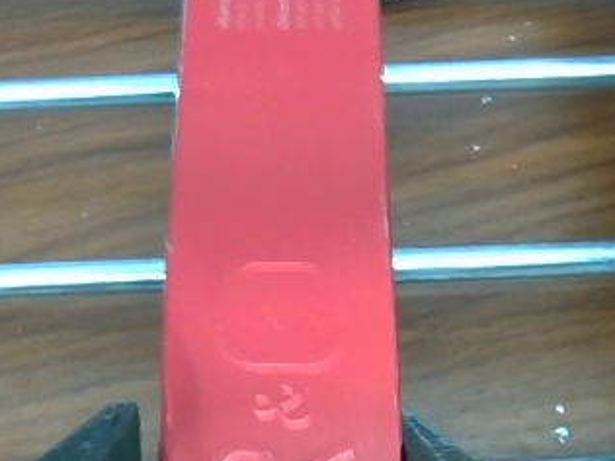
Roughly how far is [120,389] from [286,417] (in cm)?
9.6

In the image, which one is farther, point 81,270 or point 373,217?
point 81,270

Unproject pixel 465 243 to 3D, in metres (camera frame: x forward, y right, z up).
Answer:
(0.226, 0.045, -0.004)

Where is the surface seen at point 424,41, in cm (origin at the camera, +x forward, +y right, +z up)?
(26.0, 3.7, 6.0)

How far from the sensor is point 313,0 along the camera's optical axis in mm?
163

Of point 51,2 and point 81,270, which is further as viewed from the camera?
point 51,2

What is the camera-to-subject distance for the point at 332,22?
0.16m

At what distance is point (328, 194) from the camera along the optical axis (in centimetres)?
14.0

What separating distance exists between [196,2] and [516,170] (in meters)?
0.12

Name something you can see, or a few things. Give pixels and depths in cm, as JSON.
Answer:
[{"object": "red toothpaste box", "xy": [282, 200], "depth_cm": 14.0}]

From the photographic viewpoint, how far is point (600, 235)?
229 mm

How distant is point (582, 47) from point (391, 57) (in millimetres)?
62

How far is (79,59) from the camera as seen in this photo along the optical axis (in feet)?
0.84

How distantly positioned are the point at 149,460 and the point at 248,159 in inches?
3.63

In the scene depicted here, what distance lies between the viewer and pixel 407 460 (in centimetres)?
11.7

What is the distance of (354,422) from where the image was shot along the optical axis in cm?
12.0

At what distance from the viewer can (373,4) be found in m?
0.16
